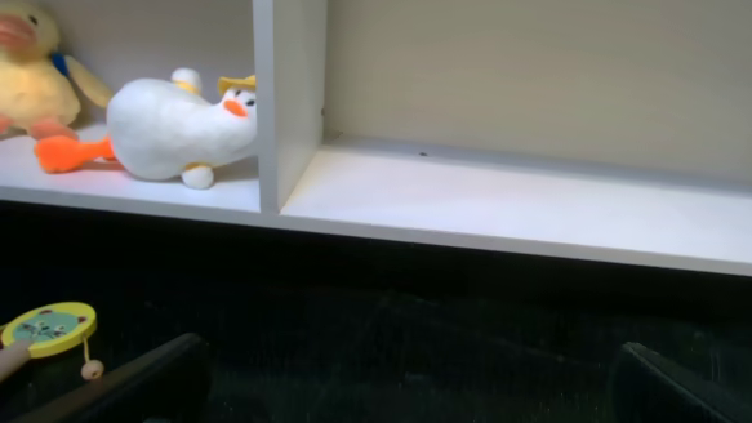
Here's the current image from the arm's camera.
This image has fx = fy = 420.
forward reach from fingertips to the yellow plush duck at column 39, row 99 (cm) = 27.3
remaining gripper advance to the small yellow rattle drum (cm) = 13.4
the white plush duck at column 178, row 136 forward offset from the jaw tips along the tool axis (cm) = 21.8
